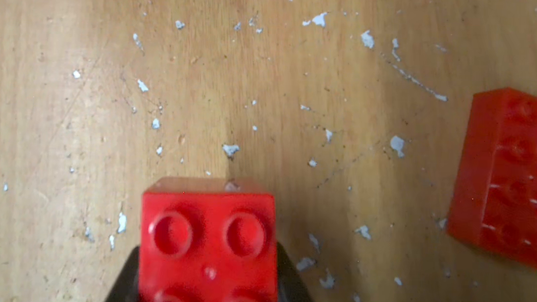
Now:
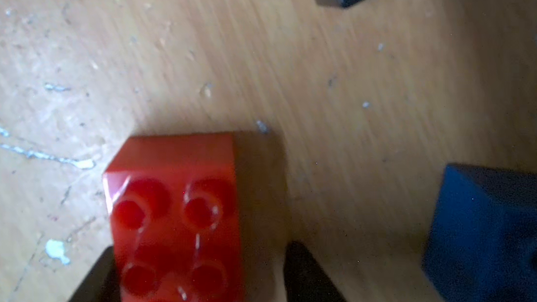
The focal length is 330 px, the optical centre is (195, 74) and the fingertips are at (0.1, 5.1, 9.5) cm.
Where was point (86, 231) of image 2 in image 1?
[423, 140]
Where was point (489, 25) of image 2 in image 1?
out of view
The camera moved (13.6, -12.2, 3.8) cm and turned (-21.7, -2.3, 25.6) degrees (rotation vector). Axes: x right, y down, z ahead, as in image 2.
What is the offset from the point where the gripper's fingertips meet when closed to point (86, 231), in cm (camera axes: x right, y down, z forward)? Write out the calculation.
Same point in image 1: (423, 140)
Lens distortion: small
With the camera's turn undone = (423, 140) rotated by (21.7, 2.3, -25.6) degrees = (434, -101)
Shift in x = 434 - 86 = 348 px
Pixels from centre = 434 - 195 = 239 px
Depth = (focal length × move right - pixels from centre × move ahead) / shift = (330 × 13.6 - 239 × 3.8) / 348 = (4488 - 908.2) / 348 = 3579.8 / 348 = 10.3 cm
Right of the camera ≈ -3.4 cm
Down from the camera ≈ 4.6 cm
From the fingertips = (right, down, depth) - fingertips = (-3.4, 4.6, 10.3) - (0.1, 5.1, 9.5) = (-3.5, -0.5, 0.8) cm
Would the fingertips close on that exact spot? maybe
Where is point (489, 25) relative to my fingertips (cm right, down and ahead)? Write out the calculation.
Same point in image 1: out of view, so can't triangulate
Depth by eye ≈ 8.0 cm
Right of the camera = (x - centre x) × depth / focal length = (489 - 195) × 8.0 / 330 = 7.1 cm
Down from the camera = (y - centre y) × depth / focal length = (25 - 74) × 8.0 / 330 = -1.2 cm
From the fingertips = (right, down, depth) - fingertips = (7.1, -1.2, 8.0) - (0.1, 5.1, 9.5) = (7.0, -6.3, -1.5) cm
Would the fingertips close on that exact spot? no
